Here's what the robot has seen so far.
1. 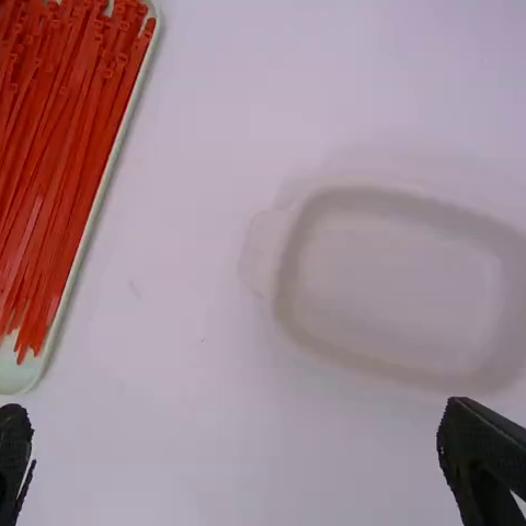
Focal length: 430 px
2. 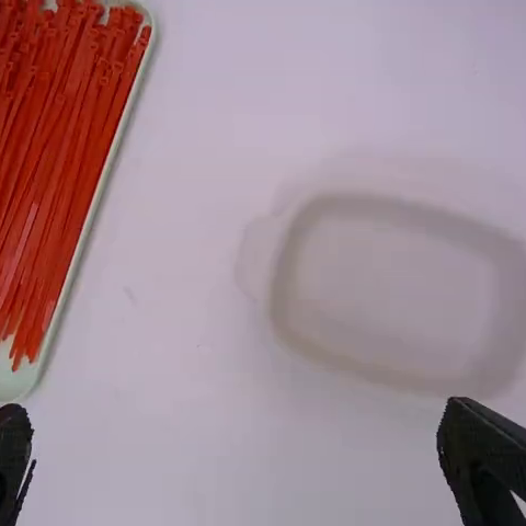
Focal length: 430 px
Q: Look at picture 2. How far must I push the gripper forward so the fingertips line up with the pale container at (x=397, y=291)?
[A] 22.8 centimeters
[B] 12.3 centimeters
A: A
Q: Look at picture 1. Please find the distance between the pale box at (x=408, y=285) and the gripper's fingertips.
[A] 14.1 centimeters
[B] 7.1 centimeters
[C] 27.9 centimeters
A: C
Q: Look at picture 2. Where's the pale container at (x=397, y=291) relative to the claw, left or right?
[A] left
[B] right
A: B
